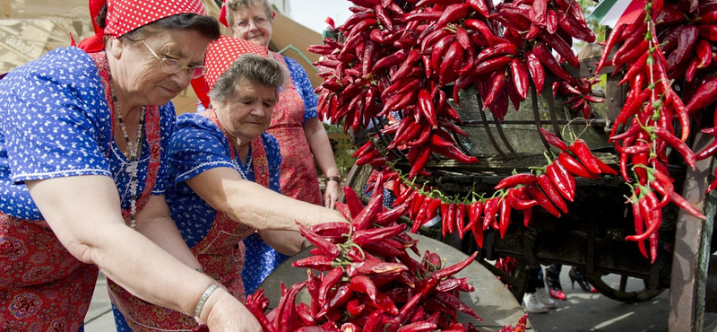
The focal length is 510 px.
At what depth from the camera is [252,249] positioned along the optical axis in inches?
97.5

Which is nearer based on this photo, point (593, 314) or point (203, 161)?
point (203, 161)

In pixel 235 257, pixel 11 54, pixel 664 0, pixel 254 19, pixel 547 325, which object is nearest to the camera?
pixel 664 0

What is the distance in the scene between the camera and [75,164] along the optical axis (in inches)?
47.2

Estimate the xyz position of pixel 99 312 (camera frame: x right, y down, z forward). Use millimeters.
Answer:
(-1895, 1070, 3756)

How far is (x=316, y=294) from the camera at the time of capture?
1.31 m

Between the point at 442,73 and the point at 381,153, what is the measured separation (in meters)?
0.68

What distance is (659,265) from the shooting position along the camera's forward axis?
5.77ft

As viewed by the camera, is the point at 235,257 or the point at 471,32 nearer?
the point at 471,32

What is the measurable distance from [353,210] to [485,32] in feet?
2.06

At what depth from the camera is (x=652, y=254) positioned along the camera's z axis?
47.6 inches

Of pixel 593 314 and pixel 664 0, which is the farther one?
pixel 593 314

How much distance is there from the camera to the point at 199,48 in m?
1.47

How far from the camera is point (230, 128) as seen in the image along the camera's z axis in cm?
191

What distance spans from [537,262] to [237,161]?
1.28 meters

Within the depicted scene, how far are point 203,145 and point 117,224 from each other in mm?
556

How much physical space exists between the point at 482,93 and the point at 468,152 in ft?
1.36

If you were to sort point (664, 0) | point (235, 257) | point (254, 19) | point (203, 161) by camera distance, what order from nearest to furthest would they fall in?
point (664, 0) < point (203, 161) < point (235, 257) < point (254, 19)

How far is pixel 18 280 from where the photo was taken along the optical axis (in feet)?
4.91

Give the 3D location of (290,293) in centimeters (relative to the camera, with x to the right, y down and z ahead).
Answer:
(-17, 33, 133)

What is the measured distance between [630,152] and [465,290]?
581mm

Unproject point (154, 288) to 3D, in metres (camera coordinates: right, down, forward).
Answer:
(-0.46, 0.28, 1.17)

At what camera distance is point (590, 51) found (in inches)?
162
